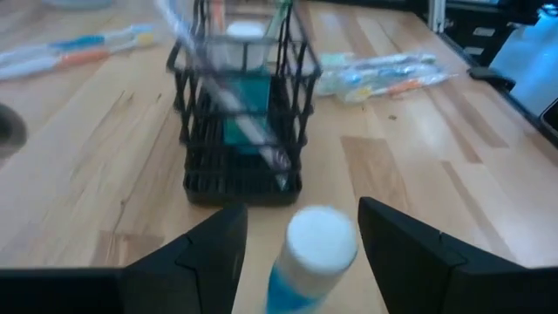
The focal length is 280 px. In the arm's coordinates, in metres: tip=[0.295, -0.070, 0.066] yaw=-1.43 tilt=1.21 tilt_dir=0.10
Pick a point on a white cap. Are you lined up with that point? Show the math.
White cap: at (323, 245)
Spot straight below the gripper: (284, 295)
Offset right in the picture ≈ 0.002 m
Offset up in the picture ≈ -0.021 m (as if seen from straight overhead; perspective puts the point's pixel above the landing spot)
Picture right, in the arm's axes = (cos(yaw), sin(yaw)) = (cos(-1.43), sin(-1.43)) = (0.140, -0.990)
Picture up, in the arm's axes = (-sin(yaw), cos(yaw)) = (0.990, 0.140)
Move = offset right · picture right + offset up · picture up = 0.002 · (0.140, -0.990) + (-0.021) · (0.990, 0.140) = (-0.021, -0.005) m
Target = tip + move = (0.295, -0.070) + (-0.021, -0.005) = (0.274, -0.075) m
Length of the move = √((-0.021)² + (-0.005)²) = 0.022 m
Lined up (within 0.02 m)? 0.022 ≥ 0.02, so no
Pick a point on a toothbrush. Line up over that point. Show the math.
Toothbrush: at (51, 62)
Spot straight below the gripper: (284, 295)
Offset right in the picture ≈ -0.255 m
Offset up in the picture ≈ 0.225 m
Picture right, in the arm's axes = (cos(yaw), sin(yaw)) = (cos(-1.43), sin(-1.43)) = (0.140, -0.990)
Picture up, in the arm's axes = (-sin(yaw), cos(yaw)) = (0.990, 0.140)
Move = offset right · picture right + offset up · picture up = -0.255 · (0.140, -0.990) + 0.225 · (0.990, 0.140) = (0.187, 0.284) m
Target = tip + move = (0.295, -0.070) + (0.187, 0.284) = (0.482, 0.214) m
Length of the move = √(0.187² + 0.284²) = 0.340 m
Lined up before the move (within 0.02 m)? 0.340 ≥ 0.02, so no
